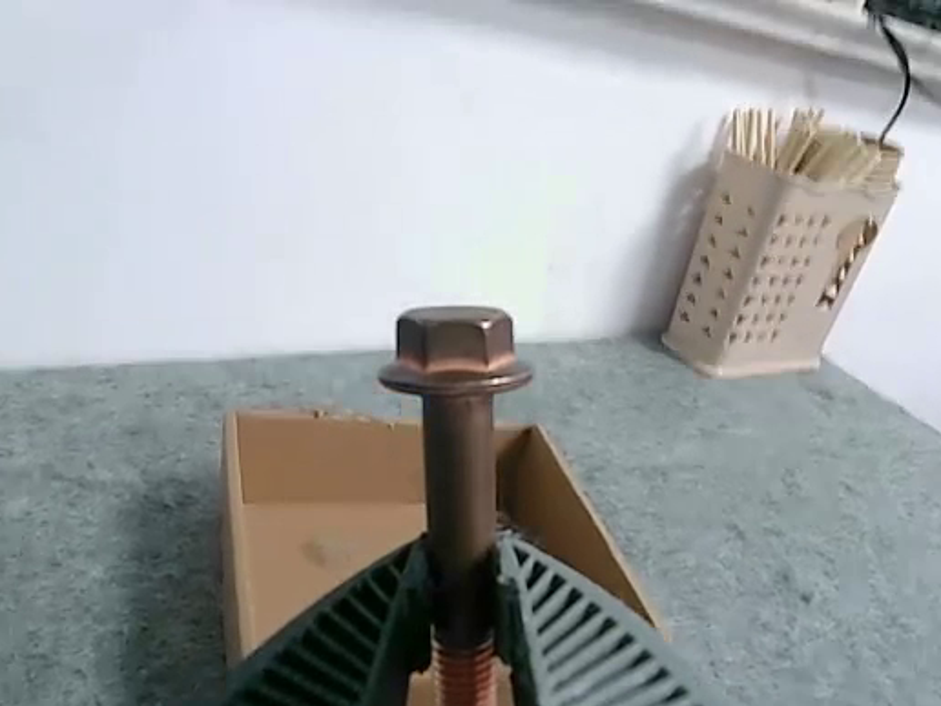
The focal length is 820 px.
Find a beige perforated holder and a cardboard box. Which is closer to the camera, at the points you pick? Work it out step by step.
Beige perforated holder: at (783, 247), depth ≈ 62.3 cm
Cardboard box: at (325, 491), depth ≈ 40.1 cm
Depths: 40.1 < 62.3
Answer: cardboard box
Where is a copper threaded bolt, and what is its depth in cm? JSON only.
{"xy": [454, 351], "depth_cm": 10.6}
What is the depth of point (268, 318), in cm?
50.6
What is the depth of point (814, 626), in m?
0.414
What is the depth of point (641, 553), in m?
0.432
